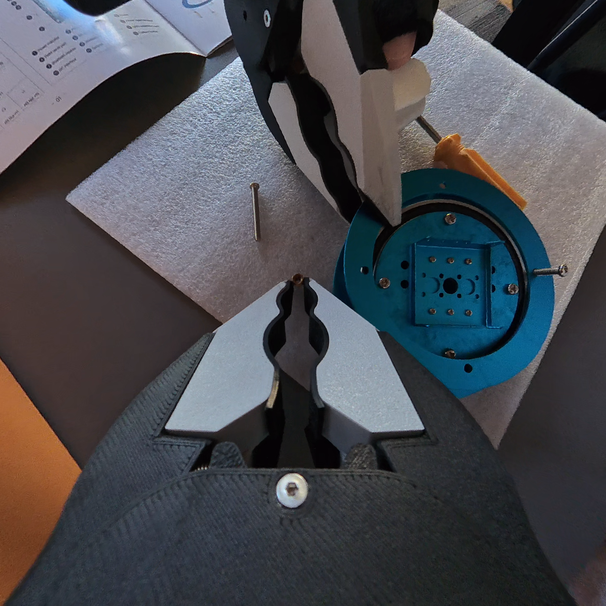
If I'm looking through this camera, how far away is the long loose screw located at (255, 211)?
0.161 meters
what is distance of the white foam sheet located at (176, 154) to the camera
0.169 meters
Any idea how far the blue round metal bearing assembly located at (446, 284) is from the long loose screw located at (255, 211)?
0.117 meters
